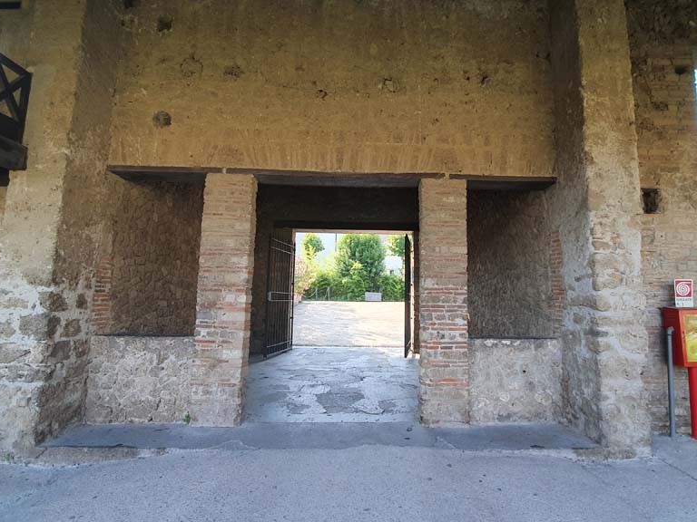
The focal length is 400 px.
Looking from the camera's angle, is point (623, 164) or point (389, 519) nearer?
point (389, 519)

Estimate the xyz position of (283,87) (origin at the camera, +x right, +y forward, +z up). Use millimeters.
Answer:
(-745, 4762, 2055)

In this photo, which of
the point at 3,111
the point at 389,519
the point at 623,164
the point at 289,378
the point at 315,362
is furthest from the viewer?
the point at 315,362

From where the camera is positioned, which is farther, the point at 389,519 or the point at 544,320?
the point at 544,320

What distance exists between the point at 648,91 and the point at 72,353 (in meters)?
7.24

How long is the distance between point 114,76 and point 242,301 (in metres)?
3.03

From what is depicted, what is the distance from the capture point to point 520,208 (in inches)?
216

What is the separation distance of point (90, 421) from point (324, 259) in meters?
23.5

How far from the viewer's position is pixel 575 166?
13.3 feet

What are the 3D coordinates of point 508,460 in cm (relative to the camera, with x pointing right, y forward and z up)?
(147, 352, -182)

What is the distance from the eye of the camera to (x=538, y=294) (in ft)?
16.0

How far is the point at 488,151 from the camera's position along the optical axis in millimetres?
4542

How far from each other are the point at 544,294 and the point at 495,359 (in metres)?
1.08

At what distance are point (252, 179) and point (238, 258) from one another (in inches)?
36.5

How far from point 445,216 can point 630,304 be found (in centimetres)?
206

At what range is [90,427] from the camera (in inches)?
173

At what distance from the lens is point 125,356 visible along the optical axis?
15.0ft

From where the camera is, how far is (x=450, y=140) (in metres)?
4.58

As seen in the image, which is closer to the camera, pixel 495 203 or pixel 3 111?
pixel 3 111

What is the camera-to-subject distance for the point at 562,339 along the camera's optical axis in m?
4.36

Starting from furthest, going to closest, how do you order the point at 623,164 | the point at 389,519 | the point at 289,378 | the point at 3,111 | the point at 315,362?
the point at 315,362 > the point at 289,378 > the point at 3,111 > the point at 623,164 > the point at 389,519

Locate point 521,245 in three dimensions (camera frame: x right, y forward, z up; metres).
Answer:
(2.47, 5.46, 0.23)

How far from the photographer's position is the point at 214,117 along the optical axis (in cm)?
472
